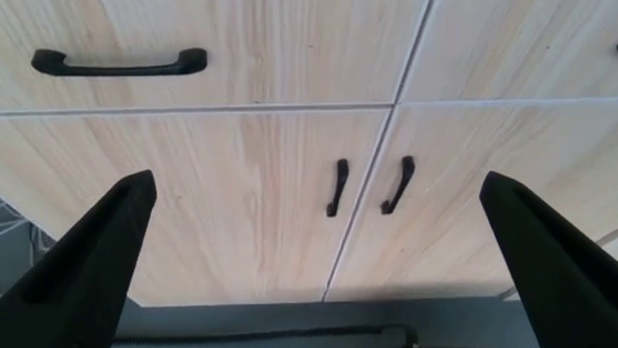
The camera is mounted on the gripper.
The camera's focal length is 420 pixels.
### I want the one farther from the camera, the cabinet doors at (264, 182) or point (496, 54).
cabinet doors at (264, 182)

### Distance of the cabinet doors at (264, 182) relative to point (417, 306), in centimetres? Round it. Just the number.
72

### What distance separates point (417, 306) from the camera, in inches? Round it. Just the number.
42

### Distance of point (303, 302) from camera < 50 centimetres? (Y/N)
N.

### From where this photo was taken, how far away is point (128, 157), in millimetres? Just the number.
440

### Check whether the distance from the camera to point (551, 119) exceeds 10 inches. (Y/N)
Y.

